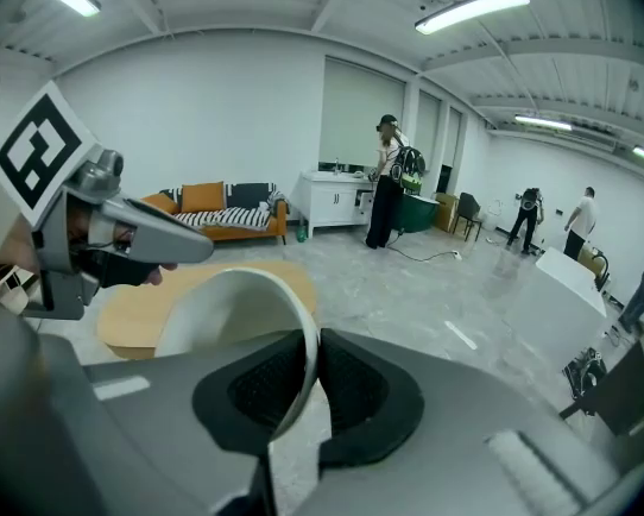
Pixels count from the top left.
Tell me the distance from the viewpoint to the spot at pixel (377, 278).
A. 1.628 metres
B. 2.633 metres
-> A. 1.628 metres
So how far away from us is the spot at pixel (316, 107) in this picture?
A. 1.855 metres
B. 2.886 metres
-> A. 1.855 metres
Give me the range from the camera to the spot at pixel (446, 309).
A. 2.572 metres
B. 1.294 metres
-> B. 1.294 metres
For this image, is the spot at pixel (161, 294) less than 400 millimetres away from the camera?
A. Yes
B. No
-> B. No
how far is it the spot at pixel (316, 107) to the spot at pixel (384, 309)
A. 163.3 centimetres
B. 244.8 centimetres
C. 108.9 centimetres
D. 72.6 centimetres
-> B. 244.8 centimetres
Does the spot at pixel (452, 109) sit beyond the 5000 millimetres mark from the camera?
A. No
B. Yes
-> A. No
